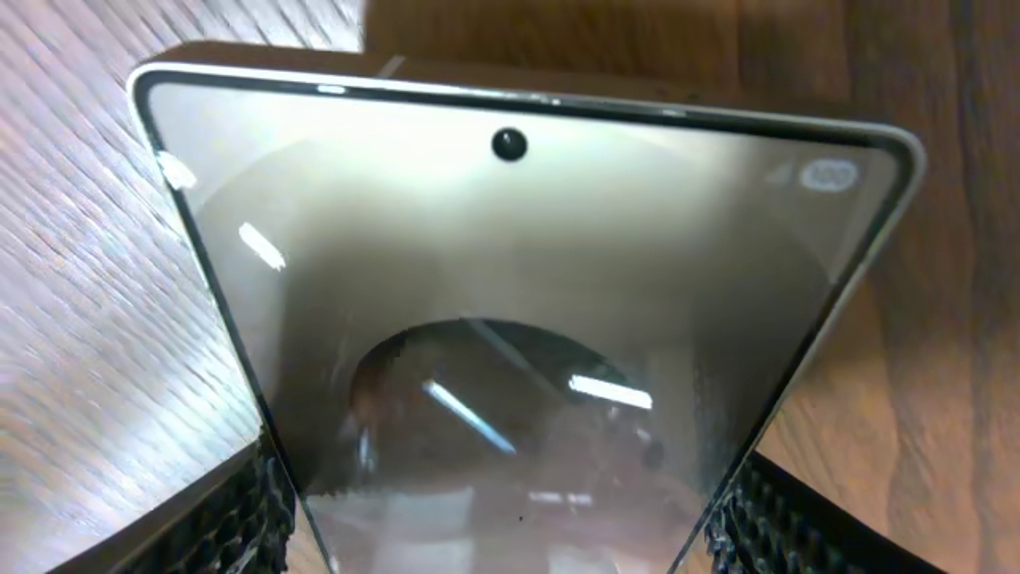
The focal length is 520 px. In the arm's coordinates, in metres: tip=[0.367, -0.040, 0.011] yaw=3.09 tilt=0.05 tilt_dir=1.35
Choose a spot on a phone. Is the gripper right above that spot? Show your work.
Phone: pixel (533, 270)
Going straight down, the gripper lands at: (510, 396)
Error right in the image ≈ 0.003 m
Error up in the image ≈ 0.044 m
Image right, in the arm's axes = (cos(yaw), sin(yaw)) = (cos(3.09), sin(3.09)) = (-0.999, 0.052)
Image up, in the arm's axes = (-sin(yaw), cos(yaw)) = (-0.052, -0.999)
Move = error right · image right + error up · image up = 0.003 · (-0.999, 0.052) + 0.044 · (-0.052, -0.999) = (-0.005, -0.044) m
Target = tip + move = (0.367, -0.040) + (-0.005, -0.044) = (0.362, -0.084) m
Distance to move = √((-0.005)² + (-0.044)²) = 0.044 m
Lined up (within 0.02 m)? 0.044 ≥ 0.02, so no
